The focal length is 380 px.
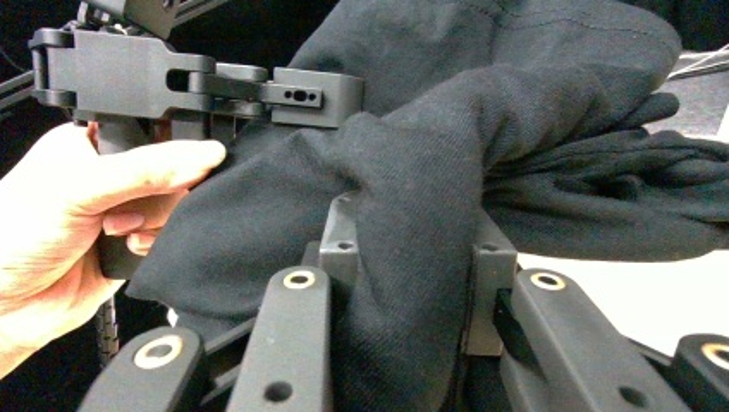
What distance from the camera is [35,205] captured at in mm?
146

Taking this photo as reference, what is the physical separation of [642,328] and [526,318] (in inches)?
10.79

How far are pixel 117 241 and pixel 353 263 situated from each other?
0.152 m

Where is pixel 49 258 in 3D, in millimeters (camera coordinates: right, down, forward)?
(-127, 21, 149)

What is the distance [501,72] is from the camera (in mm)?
94

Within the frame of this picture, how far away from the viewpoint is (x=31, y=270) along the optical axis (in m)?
0.148

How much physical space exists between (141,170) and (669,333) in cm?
33.5

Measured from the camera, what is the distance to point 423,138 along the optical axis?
0.078m

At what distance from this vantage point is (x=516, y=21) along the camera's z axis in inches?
6.70

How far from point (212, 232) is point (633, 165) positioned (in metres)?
0.139

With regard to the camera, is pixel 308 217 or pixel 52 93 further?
pixel 52 93

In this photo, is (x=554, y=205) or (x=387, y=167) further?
(x=554, y=205)

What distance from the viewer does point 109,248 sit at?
17.5 cm

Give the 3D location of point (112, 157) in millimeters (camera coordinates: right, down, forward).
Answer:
(-103, -20, 151)

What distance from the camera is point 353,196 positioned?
101 millimetres

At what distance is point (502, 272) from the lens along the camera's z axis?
7.5cm

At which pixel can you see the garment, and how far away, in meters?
[413,258], 0.071 meters

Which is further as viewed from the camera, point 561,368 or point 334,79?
point 334,79
